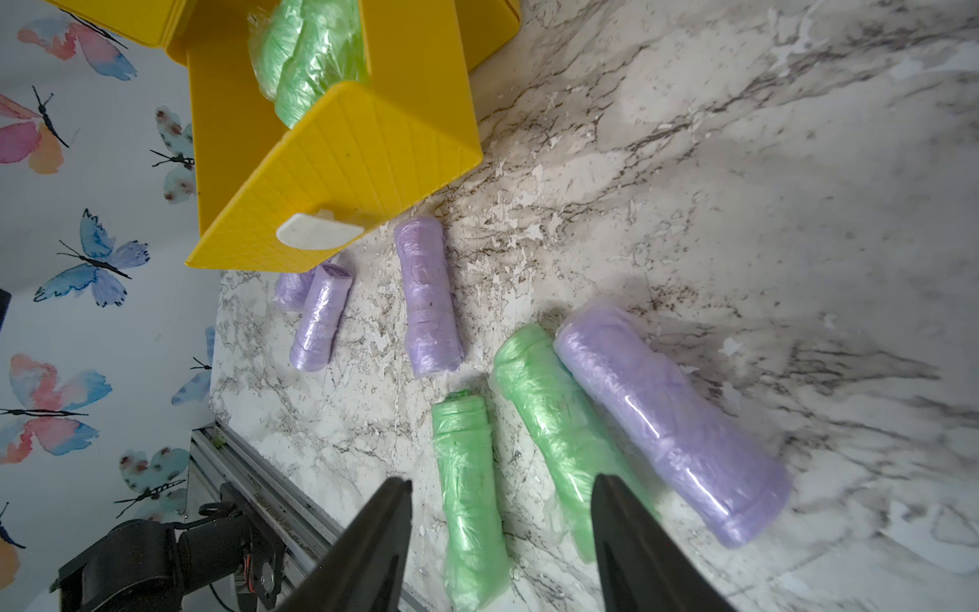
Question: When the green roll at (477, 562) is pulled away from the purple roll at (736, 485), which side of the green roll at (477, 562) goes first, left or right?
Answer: Left.

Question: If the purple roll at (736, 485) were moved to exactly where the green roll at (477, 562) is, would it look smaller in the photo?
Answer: Yes.

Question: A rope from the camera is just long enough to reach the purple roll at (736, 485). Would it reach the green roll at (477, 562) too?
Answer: No.

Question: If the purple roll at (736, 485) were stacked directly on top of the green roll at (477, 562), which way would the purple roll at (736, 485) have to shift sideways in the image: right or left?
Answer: Left.

